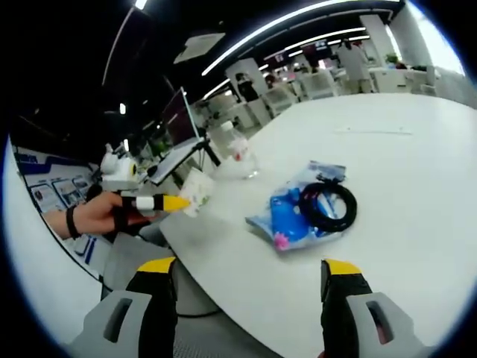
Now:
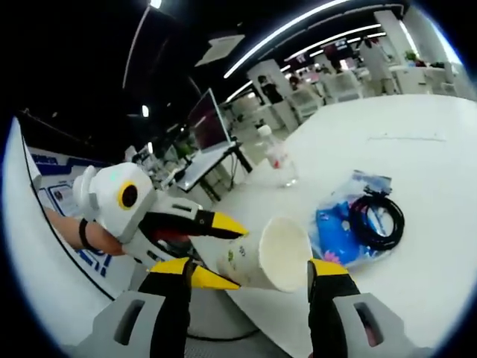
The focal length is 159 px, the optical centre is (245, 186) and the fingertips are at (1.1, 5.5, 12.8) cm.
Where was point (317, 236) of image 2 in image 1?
[270, 219]
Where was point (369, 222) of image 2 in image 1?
[319, 206]
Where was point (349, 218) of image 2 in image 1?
[299, 202]
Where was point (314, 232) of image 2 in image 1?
[268, 216]
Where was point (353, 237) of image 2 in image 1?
[303, 220]
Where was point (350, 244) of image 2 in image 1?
[300, 226]
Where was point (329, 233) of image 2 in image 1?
[281, 217]
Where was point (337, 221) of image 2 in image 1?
[289, 206]
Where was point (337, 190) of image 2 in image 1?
[292, 179]
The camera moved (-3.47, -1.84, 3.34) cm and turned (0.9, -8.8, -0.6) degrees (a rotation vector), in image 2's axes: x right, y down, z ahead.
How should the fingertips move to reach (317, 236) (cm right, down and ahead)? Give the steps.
In image 1: (270, 219)
Lens distortion: too large to triangulate
Depth by eye ~ 24.6 cm
Right of the camera ~ 12.5 cm
Down from the camera ~ 8.5 cm
Offset = (right, down, depth) - fingertips = (12.5, 8.5, 24.6) - (1.1, 5.5, 12.8) = (11.4, 3.0, 11.8) cm
Would closing now pinch that exact spot? no
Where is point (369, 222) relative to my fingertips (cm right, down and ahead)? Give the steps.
In image 1: (319, 206)
Lens distortion: too large to triangulate
Depth by eye ~ 19.6 cm
Right of the camera ~ 20.1 cm
Down from the camera ~ 5.8 cm
Offset = (right, down, depth) - fingertips = (20.1, 5.8, 19.6) - (1.1, 5.5, 12.8) = (19.0, 0.3, 6.8) cm
Would closing now pinch that exact spot? no
